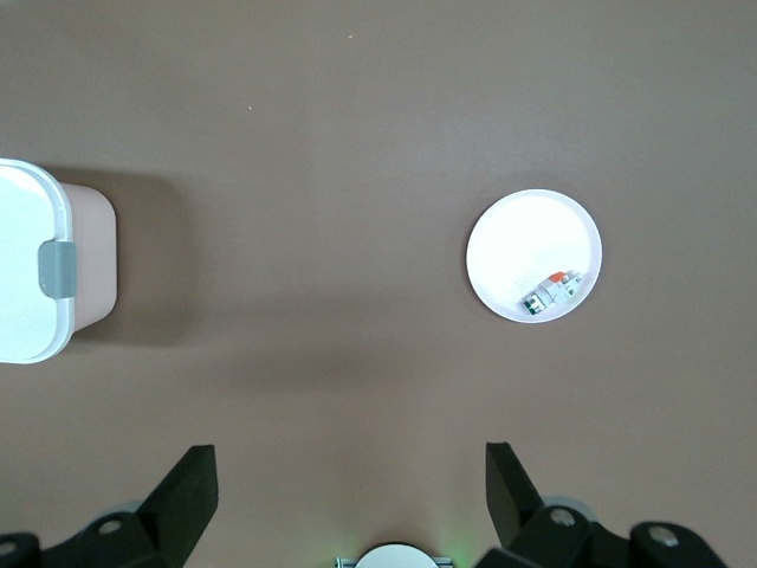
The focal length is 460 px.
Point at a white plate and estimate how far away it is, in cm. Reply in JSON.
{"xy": [535, 233], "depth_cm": 63.6}
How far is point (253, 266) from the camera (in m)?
0.669
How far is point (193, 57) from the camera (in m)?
0.629
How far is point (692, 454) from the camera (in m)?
0.679
